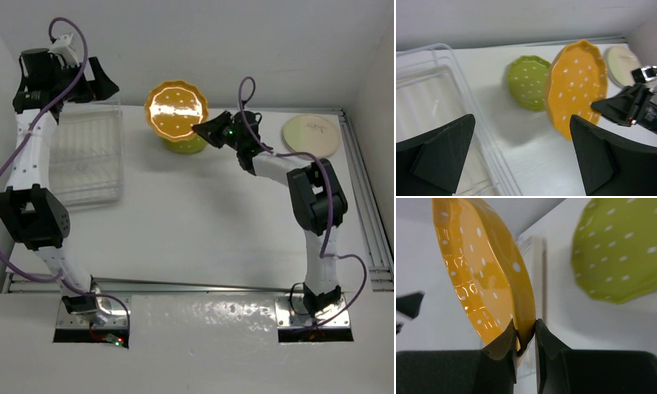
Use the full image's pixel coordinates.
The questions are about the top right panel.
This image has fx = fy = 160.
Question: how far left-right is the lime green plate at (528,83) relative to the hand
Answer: Estimate: 0.4 inches right.

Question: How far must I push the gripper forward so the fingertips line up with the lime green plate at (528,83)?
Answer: 11.2 inches.

